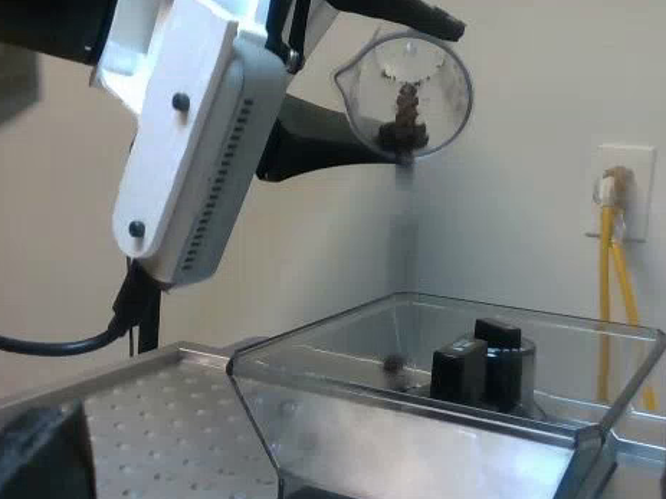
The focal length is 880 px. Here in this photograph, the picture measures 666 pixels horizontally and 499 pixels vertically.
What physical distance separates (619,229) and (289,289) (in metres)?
0.532

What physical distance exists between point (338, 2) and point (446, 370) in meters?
0.146

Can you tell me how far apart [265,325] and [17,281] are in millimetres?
579

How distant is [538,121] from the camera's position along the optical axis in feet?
3.824

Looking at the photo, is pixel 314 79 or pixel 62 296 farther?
pixel 62 296

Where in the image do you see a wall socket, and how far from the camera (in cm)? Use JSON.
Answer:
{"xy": [620, 187], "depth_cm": 109.7}

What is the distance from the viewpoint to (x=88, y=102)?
1579mm

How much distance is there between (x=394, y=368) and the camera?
402mm

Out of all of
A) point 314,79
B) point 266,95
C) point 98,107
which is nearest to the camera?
point 266,95

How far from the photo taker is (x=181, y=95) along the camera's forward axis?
0.270 metres

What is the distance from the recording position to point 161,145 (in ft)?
0.906

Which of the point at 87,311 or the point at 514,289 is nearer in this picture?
the point at 514,289

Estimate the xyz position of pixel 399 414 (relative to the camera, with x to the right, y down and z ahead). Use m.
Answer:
(0.022, 0.055, 0.288)

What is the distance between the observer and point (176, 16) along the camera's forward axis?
273 millimetres

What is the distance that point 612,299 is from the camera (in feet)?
3.621

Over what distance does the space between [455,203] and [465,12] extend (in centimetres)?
26.2

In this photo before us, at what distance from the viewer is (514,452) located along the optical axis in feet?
0.892

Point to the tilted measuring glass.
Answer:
(414,87)

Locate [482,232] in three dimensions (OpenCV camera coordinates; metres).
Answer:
(0.209, -0.024, 1.223)
